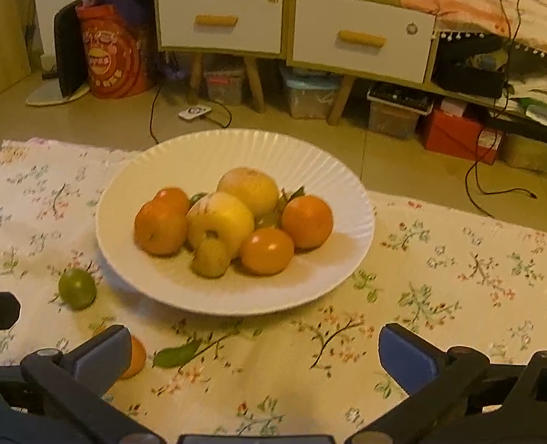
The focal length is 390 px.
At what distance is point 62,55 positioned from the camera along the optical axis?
3.629 ft

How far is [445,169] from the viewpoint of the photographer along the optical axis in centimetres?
102.4

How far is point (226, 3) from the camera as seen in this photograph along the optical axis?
3.093ft

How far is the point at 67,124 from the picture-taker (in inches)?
44.94

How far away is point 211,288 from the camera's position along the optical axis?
0.825 ft

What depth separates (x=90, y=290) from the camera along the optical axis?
10.27 inches

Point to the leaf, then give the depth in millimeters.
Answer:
(176,355), 242 millimeters

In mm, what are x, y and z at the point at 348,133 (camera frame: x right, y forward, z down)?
(220, 1125, -261)

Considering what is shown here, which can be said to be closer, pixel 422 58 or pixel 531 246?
pixel 531 246

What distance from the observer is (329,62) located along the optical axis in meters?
1.000

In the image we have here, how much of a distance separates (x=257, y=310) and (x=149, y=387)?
0.286ft

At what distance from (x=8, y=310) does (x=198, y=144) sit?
0.241 metres

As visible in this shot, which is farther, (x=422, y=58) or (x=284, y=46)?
(x=284, y=46)

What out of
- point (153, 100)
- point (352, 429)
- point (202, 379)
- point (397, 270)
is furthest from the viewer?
point (153, 100)

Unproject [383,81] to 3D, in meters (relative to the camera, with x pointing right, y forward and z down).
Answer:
(0.299, 0.994, -0.382)

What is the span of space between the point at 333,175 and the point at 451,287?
0.136 metres

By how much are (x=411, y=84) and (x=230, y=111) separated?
550 mm

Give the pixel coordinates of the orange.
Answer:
(134, 355)

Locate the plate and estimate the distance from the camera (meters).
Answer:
(342, 262), 0.264 meters

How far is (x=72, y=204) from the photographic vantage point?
342 mm

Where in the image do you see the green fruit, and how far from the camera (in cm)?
[75, 287], 25.4 cm
